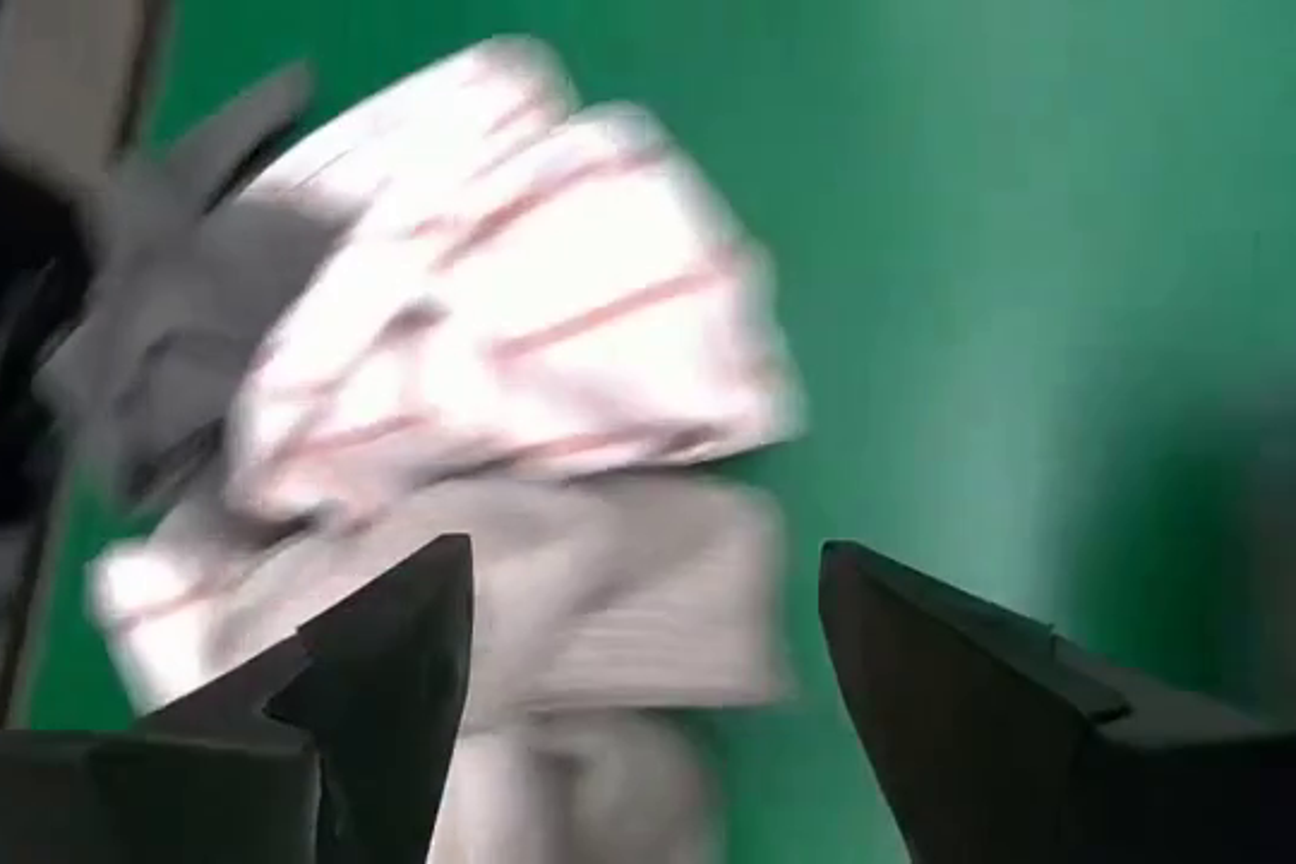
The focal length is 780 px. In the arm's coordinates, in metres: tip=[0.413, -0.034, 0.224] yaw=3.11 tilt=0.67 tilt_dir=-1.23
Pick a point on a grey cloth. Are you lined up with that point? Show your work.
Grey cloth: at (210, 267)
Where the gripper would land if lowered straight down: (740, 611)
Gap right in the picture ≈ -0.191 m
Gap up in the picture ≈ 0.130 m
Picture right, in the arm's axes = (cos(yaw), sin(yaw)) = (cos(3.11), sin(3.11)) = (-1.000, 0.032)
Picture up, in the arm's axes = (-sin(yaw), cos(yaw)) = (-0.032, -1.000)
Move = gap right × picture right + gap up × picture up = -0.191 × (-1.000, 0.032) + 0.130 × (-0.032, -1.000) = (0.187, -0.136) m
Goal = tip + move = (0.413, -0.034) + (0.187, -0.136) = (0.600, -0.170) m
Distance to move = √(0.187² + (-0.136)²) = 0.231 m
Lined up (within 0.02 m)? 0.231 ≥ 0.02, so no
